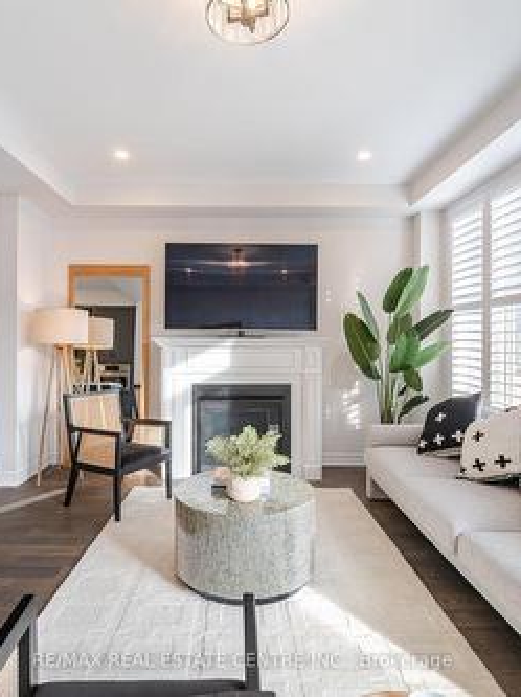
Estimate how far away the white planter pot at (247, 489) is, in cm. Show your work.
Opposite edges: (225, 489), (263, 489)
True size ≈ 18.8 cm
Size in pixels = 263 - 225 = 38 px
Focal length ≈ 480 px
Depth = focal length · true size / size in pixels = 480 · 18.8 / 38 = 237.5 cm
